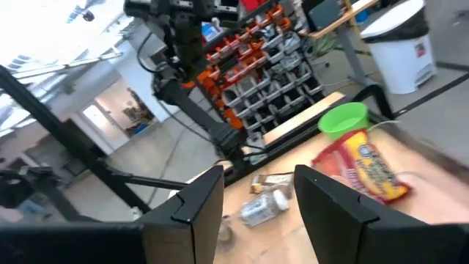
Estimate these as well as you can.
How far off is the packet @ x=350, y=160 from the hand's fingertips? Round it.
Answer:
Roughly 0.33 m.
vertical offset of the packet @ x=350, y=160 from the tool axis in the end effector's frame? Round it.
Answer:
Down by 0.12 m.
